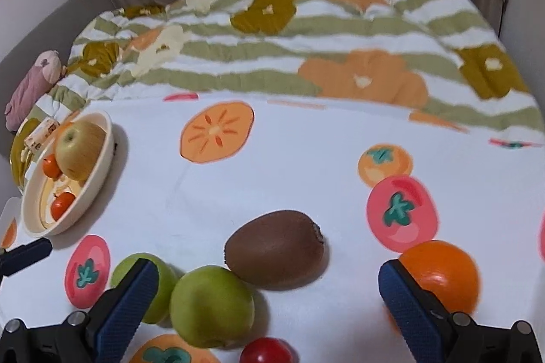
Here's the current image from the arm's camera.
Question: Viewed upside down, would the yellow apple @ x=80, y=143 look lower in the photo than the kiwi @ x=278, y=251?
Answer: yes

Question: Which way, left or right in the camera's view, would the green fruit @ x=211, y=303 move if kicked on the side turned toward the yellow apple @ x=80, y=143?
Answer: right

Question: Should a gripper that must stay clear of the yellow apple @ x=80, y=143 avoid moving right from the green fruit @ x=211, y=303, as seen by the camera?
Answer: no

Question: If they were exactly equal in size, which would fill less of the frame: the yellow apple @ x=80, y=143 or the kiwi @ x=278, y=251?
Answer: the yellow apple

